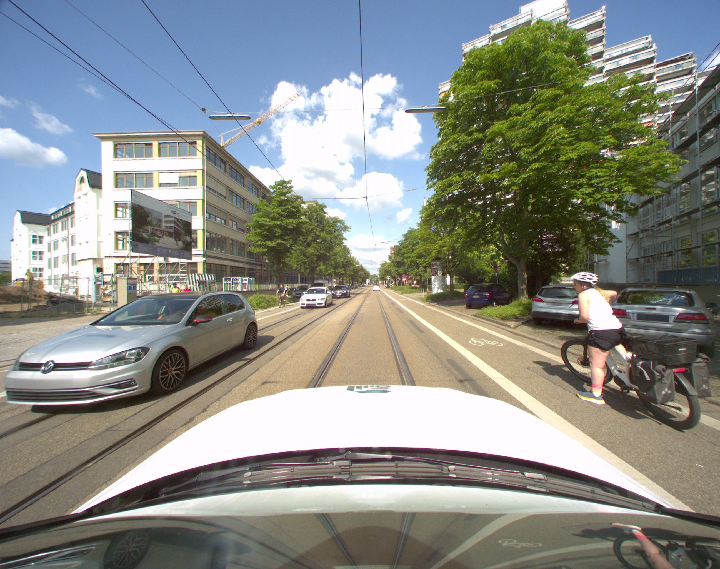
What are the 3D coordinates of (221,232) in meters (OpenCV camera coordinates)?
(-20.77, -7.16, 38.91)

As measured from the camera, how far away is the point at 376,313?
14125mm

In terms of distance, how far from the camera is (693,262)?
16.0 metres

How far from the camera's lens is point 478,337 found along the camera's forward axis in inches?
298

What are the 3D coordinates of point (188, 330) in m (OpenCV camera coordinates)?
(-2.93, 0.77, 4.46)

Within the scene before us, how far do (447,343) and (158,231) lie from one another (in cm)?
1871

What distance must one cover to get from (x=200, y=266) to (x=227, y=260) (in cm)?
625

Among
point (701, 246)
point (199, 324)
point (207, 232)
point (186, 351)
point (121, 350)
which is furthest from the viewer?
point (207, 232)

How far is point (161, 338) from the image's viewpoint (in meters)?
3.97

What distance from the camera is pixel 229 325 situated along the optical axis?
5.46 m

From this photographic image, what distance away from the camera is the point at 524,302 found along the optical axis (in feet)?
45.3

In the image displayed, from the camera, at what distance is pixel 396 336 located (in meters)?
7.86

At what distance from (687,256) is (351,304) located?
22469 millimetres

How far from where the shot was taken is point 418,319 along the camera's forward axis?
37.8ft

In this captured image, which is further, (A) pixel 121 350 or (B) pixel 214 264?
(B) pixel 214 264

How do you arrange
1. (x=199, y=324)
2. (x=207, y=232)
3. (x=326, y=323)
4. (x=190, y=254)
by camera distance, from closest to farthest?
(x=199, y=324) → (x=326, y=323) → (x=190, y=254) → (x=207, y=232)

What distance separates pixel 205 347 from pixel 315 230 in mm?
32490

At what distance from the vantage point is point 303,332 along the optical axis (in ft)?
28.1

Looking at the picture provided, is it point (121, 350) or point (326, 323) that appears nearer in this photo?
point (121, 350)

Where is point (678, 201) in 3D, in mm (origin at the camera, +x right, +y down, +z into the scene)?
(20382, -5243, 17511)

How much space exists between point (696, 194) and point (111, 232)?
183 ft

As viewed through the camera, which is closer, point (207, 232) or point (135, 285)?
point (135, 285)

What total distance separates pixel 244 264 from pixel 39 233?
64.2 m
